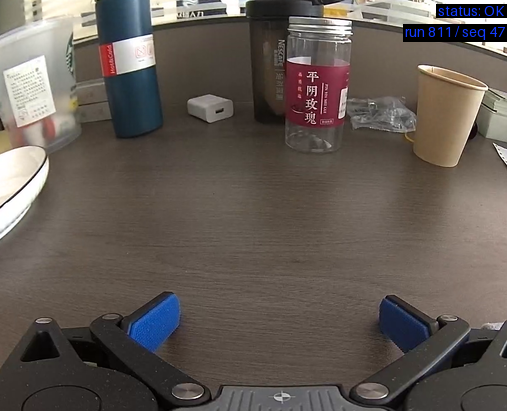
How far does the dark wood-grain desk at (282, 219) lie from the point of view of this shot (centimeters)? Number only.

21.5

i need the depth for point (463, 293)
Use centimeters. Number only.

14.9

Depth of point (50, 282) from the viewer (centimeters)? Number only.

17.2

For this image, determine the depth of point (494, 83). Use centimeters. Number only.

35.5

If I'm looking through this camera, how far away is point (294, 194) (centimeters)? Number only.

24.1

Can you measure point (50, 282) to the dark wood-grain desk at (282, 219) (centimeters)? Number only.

16.6

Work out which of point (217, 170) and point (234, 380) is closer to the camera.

point (234, 380)

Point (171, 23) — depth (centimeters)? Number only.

39.3

